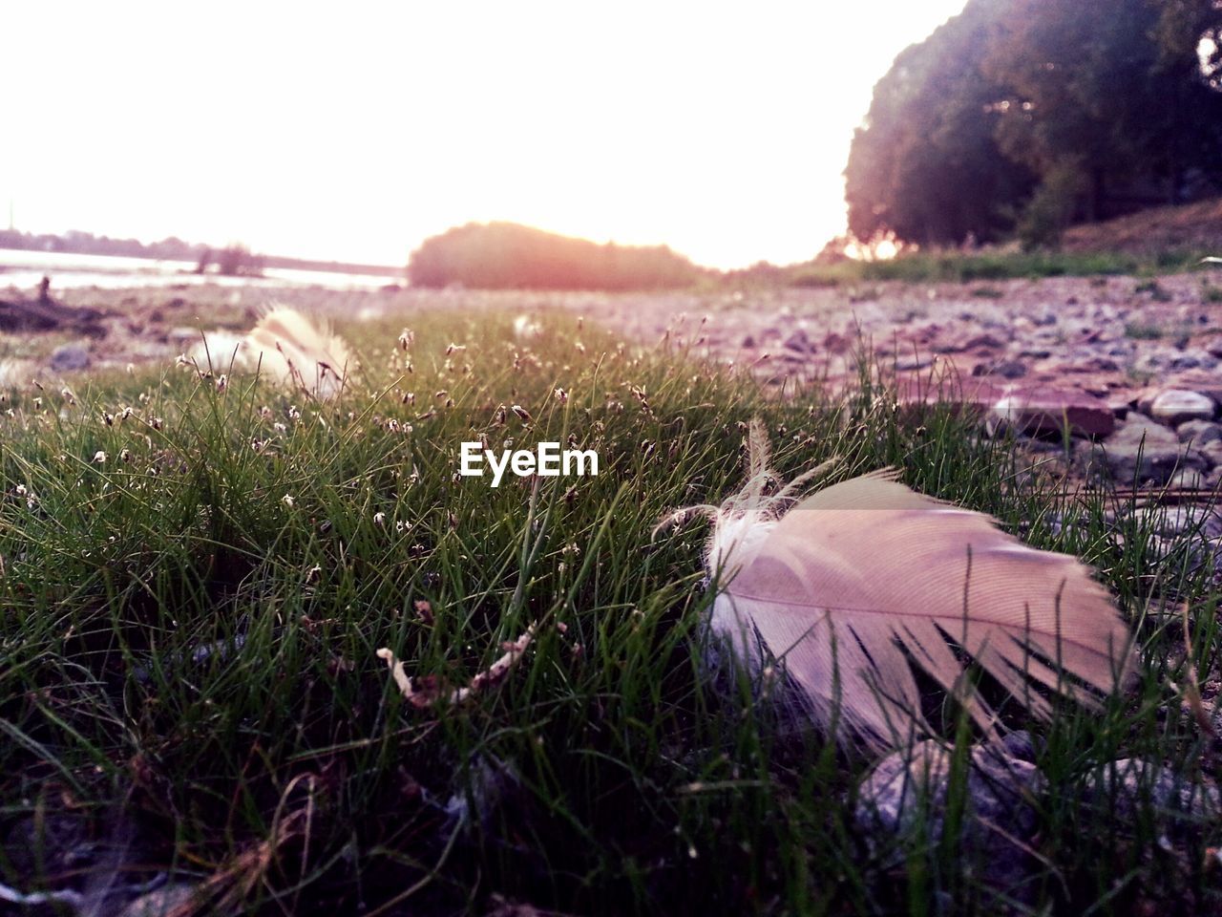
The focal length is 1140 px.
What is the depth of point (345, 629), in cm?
23.6
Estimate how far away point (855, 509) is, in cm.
23.4
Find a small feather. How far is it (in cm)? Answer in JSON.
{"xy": [903, 603], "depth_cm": 22.7}
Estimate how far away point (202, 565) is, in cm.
24.6
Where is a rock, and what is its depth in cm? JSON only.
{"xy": [984, 817], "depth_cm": 21.7}
